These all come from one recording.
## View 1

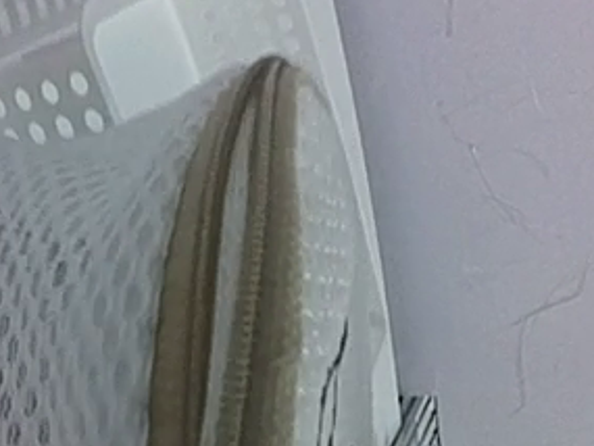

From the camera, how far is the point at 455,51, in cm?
72.9 cm
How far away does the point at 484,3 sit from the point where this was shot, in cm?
70.3 cm
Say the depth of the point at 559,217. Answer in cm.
73.7 cm
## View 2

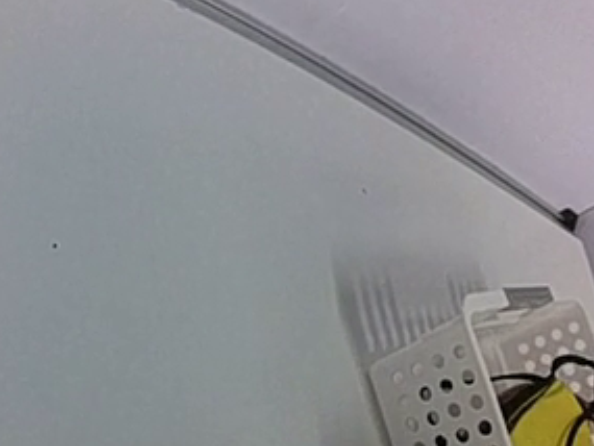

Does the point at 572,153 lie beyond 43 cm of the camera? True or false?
true
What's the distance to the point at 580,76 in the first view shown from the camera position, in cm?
68.7 cm
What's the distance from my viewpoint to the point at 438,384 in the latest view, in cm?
39.0 cm
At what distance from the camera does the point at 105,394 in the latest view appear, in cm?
29.4 cm
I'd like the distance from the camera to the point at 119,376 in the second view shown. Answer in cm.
30.4 cm
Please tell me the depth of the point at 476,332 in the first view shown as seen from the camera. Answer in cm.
80.9 cm
